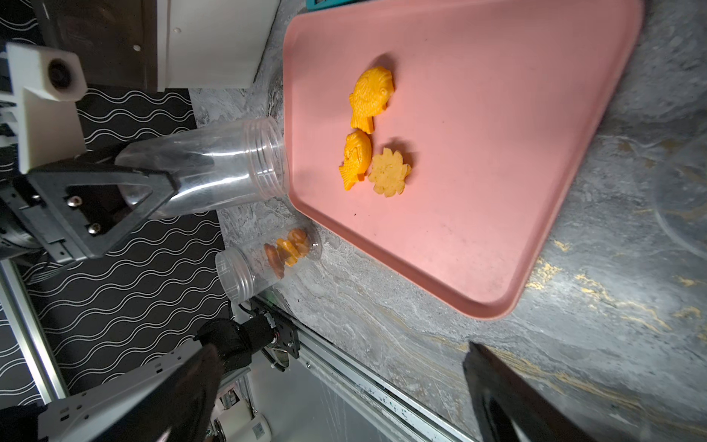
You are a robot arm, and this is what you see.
1. Could you work out the distance between the point at x=108, y=63 and the point at x=526, y=215 (centimetres)? Round it. Use a full sentence.
Measured in 3D, the distance from the point at x=108, y=63 to the point at x=526, y=215 is 41 centimetres.
2. How far off is the point at x=448, y=226 from whoever took this picture (centimetres)? Round it. Use a full sentence.
The point at x=448, y=226 has a depth from the camera of 22 centimetres.
3. What is the true 3D distance from the point at x=440, y=390 to the point at x=72, y=115 (centimetres)? Round it. Use a full sentence.
The segment joining the point at x=440, y=390 and the point at x=72, y=115 has a length of 41 centimetres.
4. Please determine how far apart the point at x=448, y=226 and the point at x=414, y=382 are. [centimetres] Round it. Use a full sentence.
The Euclidean distance from the point at x=448, y=226 to the point at x=414, y=382 measures 19 centimetres.
5. how much behind the point at x=526, y=215 is the point at x=440, y=390
[centimetres] Round it. Use a full sentence.
In this image, the point at x=440, y=390 is behind the point at x=526, y=215 by roughly 10 centimetres.
6. Which would the camera see as farther away: the point at x=523, y=223 or the point at x=414, y=382? Use a full sentence.
Of the point at x=523, y=223 and the point at x=414, y=382, the one with the larger depth is the point at x=414, y=382.
7. At what distance from the camera does the point at x=72, y=115 appear (centimetres)? Round it. Use a full sentence.
Relative to the camera, the point at x=72, y=115 sits at a depth of 19 centimetres.
